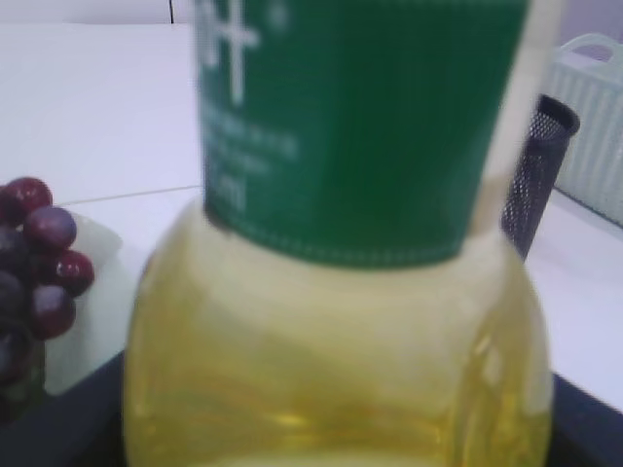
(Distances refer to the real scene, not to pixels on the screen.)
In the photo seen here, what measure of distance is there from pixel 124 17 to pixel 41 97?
0.349 metres

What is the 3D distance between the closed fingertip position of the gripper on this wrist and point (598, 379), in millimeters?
171

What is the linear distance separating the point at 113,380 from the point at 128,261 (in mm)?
204

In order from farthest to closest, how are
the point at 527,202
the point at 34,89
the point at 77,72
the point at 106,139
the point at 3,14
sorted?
the point at 3,14
the point at 77,72
the point at 34,89
the point at 106,139
the point at 527,202

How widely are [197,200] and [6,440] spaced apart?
0.273m

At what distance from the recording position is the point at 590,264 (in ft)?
1.001

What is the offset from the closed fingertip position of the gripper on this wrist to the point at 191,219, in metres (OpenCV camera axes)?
(-0.081, -0.031, 0.191)

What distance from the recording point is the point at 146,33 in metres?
0.728

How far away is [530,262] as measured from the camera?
0.300 metres

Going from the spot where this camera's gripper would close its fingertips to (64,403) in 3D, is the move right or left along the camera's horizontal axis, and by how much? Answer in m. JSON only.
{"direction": "left", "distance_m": 0.042}

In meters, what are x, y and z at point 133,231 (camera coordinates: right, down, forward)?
(-0.111, 0.008, 0.301)

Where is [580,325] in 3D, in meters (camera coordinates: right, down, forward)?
(0.142, 0.057, 0.256)

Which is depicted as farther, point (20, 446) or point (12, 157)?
point (12, 157)

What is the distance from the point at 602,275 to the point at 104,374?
0.299m

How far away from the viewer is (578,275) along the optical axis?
0.293 m

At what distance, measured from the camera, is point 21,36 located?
0.669 metres

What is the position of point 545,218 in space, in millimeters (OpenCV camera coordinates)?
(168, 0, 348)

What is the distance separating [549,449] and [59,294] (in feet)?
0.512

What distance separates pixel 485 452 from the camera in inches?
3.83

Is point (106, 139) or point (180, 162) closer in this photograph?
point (180, 162)

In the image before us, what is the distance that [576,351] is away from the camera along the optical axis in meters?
0.239

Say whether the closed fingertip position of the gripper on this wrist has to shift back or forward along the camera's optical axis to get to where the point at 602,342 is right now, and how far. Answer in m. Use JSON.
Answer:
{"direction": "forward", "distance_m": 0.124}

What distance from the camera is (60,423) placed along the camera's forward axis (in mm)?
72

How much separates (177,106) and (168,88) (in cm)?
6.0

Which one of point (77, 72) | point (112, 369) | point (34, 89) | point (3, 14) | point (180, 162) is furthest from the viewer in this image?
point (3, 14)

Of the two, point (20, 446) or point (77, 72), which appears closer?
point (20, 446)

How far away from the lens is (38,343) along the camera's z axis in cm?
15.6
